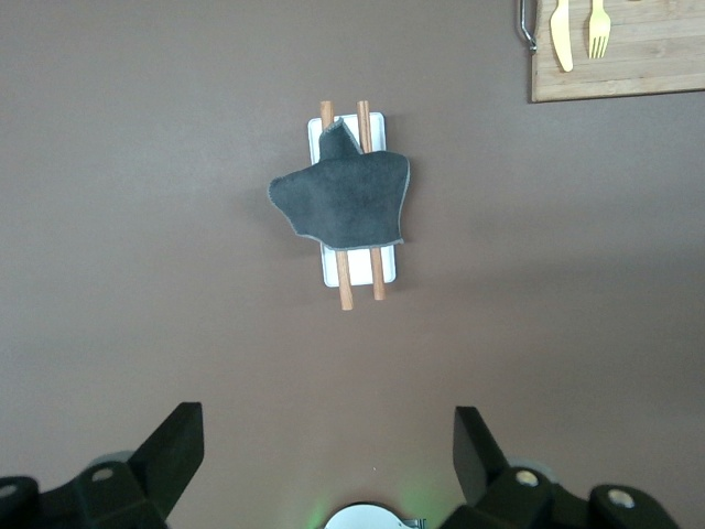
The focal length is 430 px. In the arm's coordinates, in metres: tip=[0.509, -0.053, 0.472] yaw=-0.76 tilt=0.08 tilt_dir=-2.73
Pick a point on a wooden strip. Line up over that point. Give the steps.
Wooden strip: at (326, 107)
Spot straight below the gripper: (358, 262)
Error right in the picture ≈ -0.029 m
Error up in the picture ≈ 0.187 m
Picture right, in the arm's axes = (cos(yaw), sin(yaw)) = (cos(-0.76), sin(-0.76)) = (0.725, -0.689)
Picture up, in the arm's axes = (-sin(yaw), cos(yaw)) = (0.689, 0.725)
Move = error right * picture right + error up * picture up = -0.029 * (0.725, -0.689) + 0.187 * (0.689, 0.725) = (0.108, 0.156) m
Goal = tip + move = (0.509, -0.053) + (0.108, 0.156) = (0.617, 0.103) m
Distance to move = sqrt(0.108^2 + 0.156^2) = 0.190 m
Lined up already (within 0.02 m)? 0.190 >= 0.02, so no
